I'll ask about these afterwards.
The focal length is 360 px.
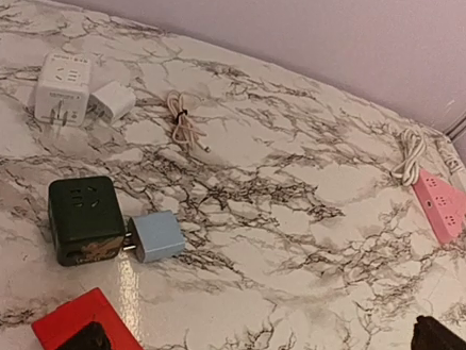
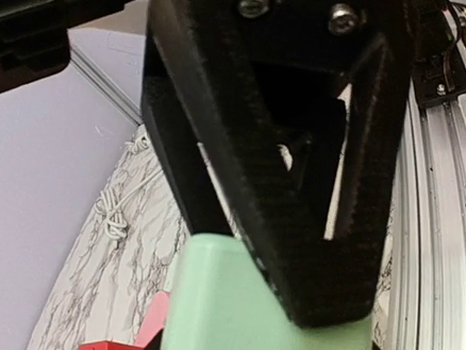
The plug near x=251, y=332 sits 4.1cm from the gripper's fingertips.
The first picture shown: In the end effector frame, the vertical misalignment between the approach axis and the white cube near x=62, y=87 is 1.8cm up.
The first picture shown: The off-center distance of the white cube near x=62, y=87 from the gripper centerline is 19.8cm left.
